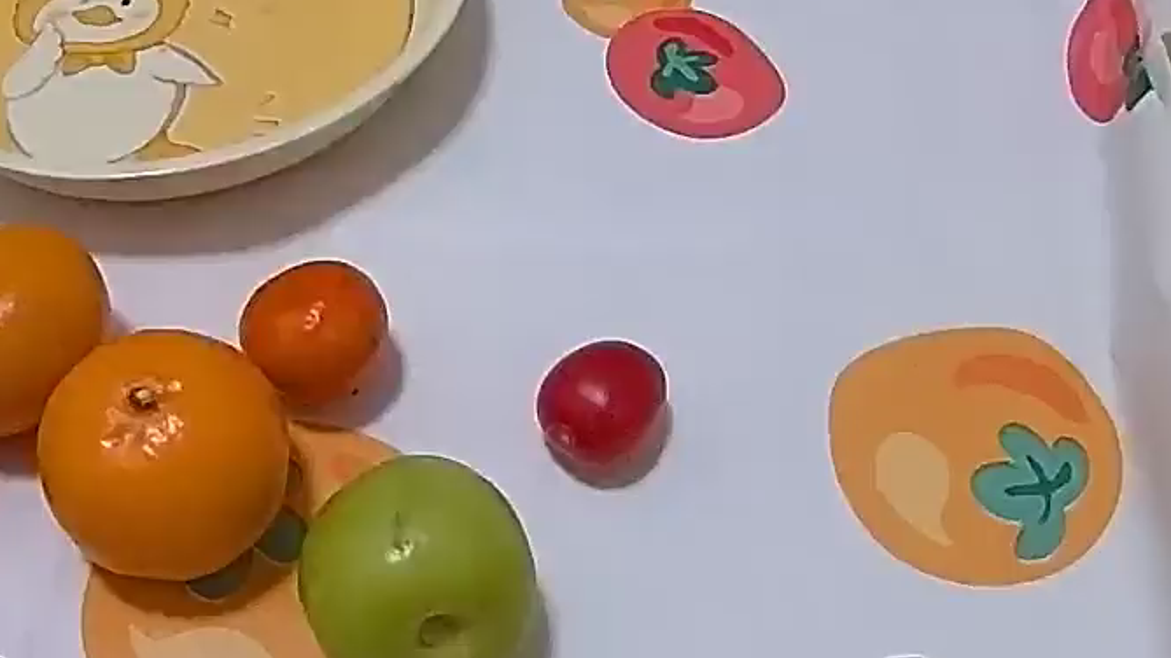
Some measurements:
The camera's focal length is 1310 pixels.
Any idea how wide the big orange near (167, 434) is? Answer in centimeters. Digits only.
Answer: 5.8
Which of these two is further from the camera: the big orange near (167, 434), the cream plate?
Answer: cream plate
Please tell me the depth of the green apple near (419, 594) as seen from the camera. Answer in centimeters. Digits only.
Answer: 27.1
